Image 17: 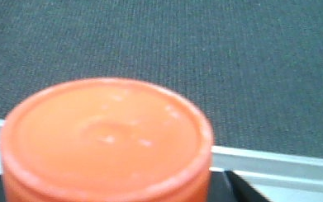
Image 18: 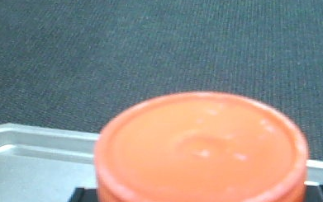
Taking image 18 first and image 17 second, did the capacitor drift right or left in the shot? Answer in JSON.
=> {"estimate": "left"}
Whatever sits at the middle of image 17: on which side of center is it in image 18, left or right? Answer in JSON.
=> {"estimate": "right"}
